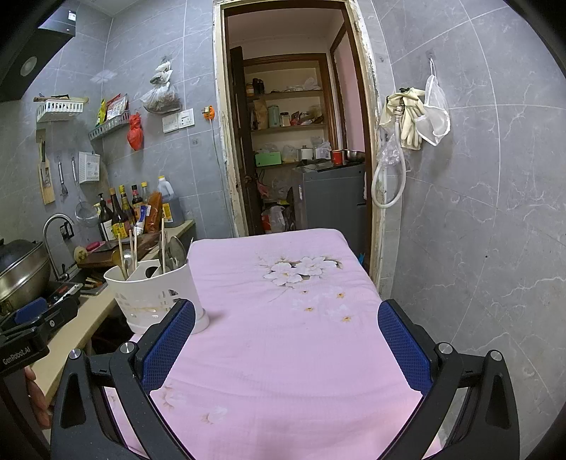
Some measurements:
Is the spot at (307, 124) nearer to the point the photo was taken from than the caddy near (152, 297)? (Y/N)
N.
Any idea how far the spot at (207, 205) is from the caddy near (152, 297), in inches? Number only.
30.3
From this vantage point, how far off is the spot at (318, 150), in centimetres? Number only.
201.8
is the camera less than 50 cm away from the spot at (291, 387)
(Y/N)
Y.
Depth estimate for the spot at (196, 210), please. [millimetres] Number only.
1010
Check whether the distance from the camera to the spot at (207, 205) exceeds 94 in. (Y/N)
N.
